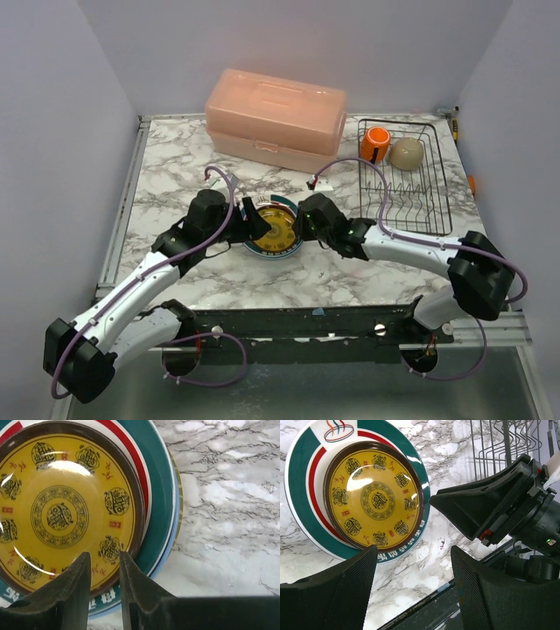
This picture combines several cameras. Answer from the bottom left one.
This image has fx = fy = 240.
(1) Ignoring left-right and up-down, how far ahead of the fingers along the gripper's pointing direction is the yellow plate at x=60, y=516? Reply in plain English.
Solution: About 6.1 cm along the axis.
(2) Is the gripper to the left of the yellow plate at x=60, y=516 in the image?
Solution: no
